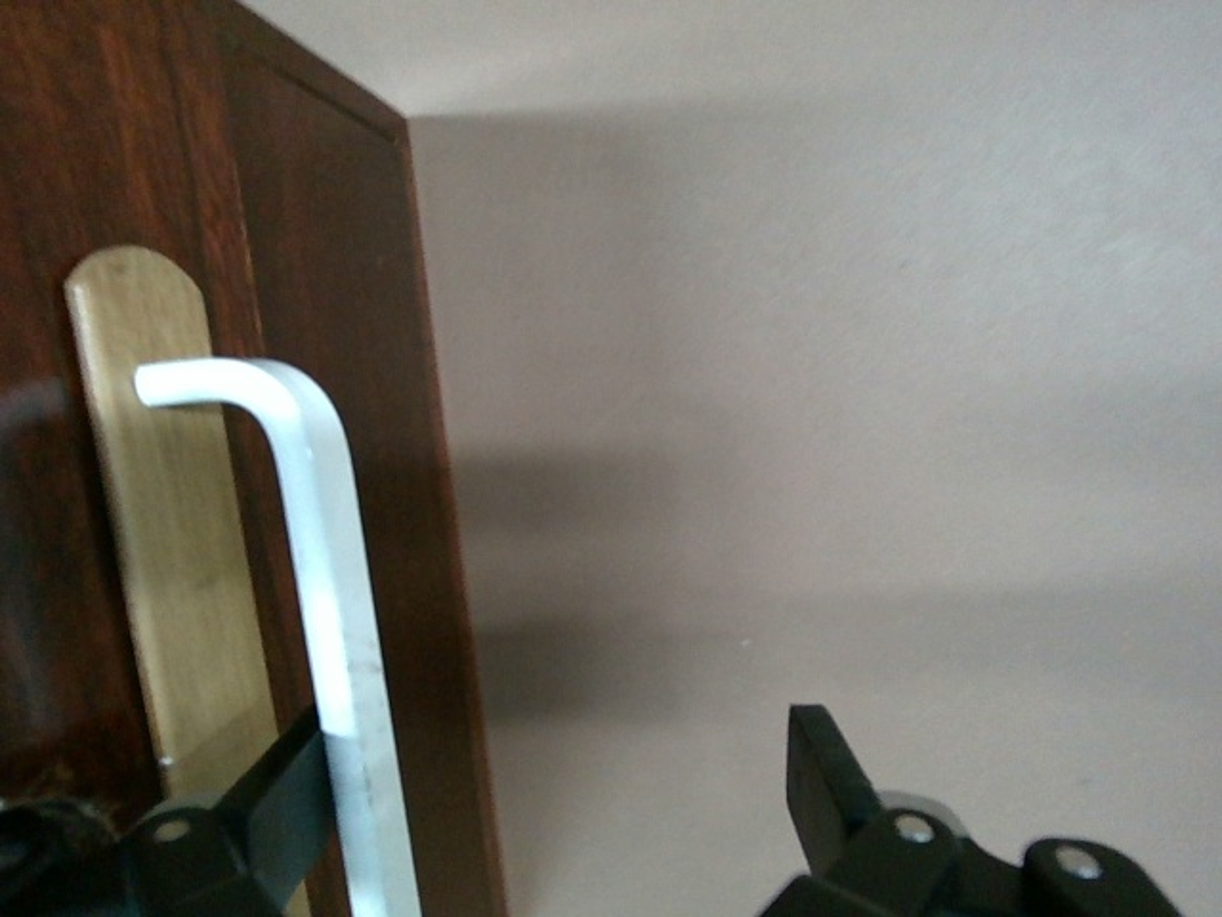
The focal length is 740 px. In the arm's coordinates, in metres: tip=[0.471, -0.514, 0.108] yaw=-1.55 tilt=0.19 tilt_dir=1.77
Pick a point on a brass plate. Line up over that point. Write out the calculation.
Brass plate: at (161, 518)
Going straight down, the gripper lands at: (647, 592)
Gap right in the image ≈ -0.069 m
Gap up in the image ≈ 0.057 m
Image right, in the arm's axes = (cos(yaw), sin(yaw)) = (cos(-1.55), sin(-1.55)) = (0.021, -1.000)
Image up, in the arm's axes = (-sin(yaw), cos(yaw)) = (1.000, 0.021)
Move = gap right × image right + gap up × image up = -0.069 × (0.021, -1.000) + 0.057 × (1.000, 0.021) = (0.056, 0.070) m
New position = tip + move = (0.471, -0.514) + (0.056, 0.070) = (0.527, -0.444) m
Distance to move = √(0.056² + 0.070²) = 0.090 m
Lined up before moving (within 0.02 m)? 0.090 ≥ 0.02, so no
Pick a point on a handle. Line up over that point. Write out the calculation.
Handle: at (337, 612)
Going straight down, the gripper lands at: (647, 592)
Gap right in the image ≈ -0.031 m
Gap up in the image ≈ 0.042 m, ignoring height (the point only appears below the landing spot because of the viewpoint)
Image right, in the arm's axes = (cos(yaw), sin(yaw)) = (cos(-1.55), sin(-1.55)) = (0.021, -1.000)
Image up, in the arm's axes = (-sin(yaw), cos(yaw)) = (1.000, 0.021)
Move = gap right × image right + gap up × image up = -0.031 × (0.021, -1.000) + 0.042 × (1.000, 0.021) = (0.041, 0.032) m
New position = tip + move = (0.471, -0.514) + (0.041, 0.032) = (0.512, -0.482) m
Distance to move = √(0.041² + 0.032²) = 0.052 m
Lined up before moving (within 0.02 m)? 0.052 ≥ 0.02, so no
